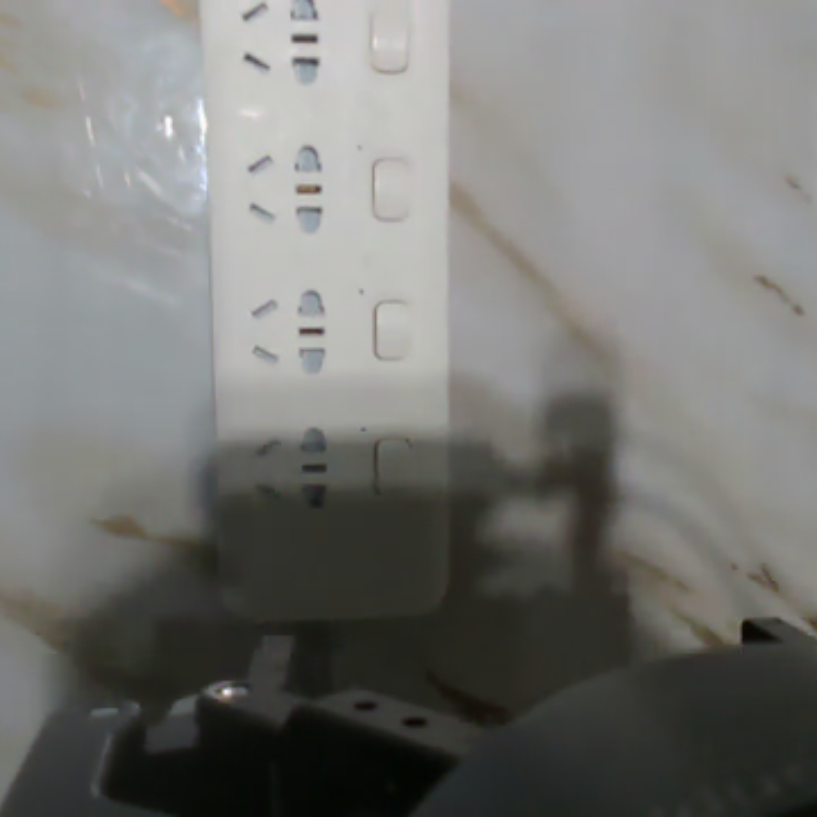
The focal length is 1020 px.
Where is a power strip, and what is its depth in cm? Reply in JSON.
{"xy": [323, 66], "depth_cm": 30.2}
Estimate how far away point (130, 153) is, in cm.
32.7
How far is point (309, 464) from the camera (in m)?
0.319
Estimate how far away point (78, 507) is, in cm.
34.0
